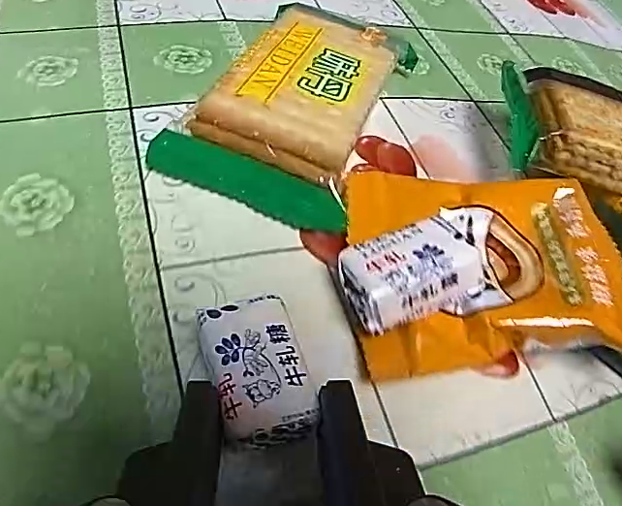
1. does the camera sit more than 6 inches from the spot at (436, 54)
yes
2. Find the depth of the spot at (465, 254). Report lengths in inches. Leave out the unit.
5.7
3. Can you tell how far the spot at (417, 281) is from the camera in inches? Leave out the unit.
5.6
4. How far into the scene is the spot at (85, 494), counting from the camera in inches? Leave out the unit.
4.5
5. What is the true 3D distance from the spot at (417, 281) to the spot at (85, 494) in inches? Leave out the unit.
3.5
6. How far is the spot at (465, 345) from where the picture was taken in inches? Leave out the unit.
5.8
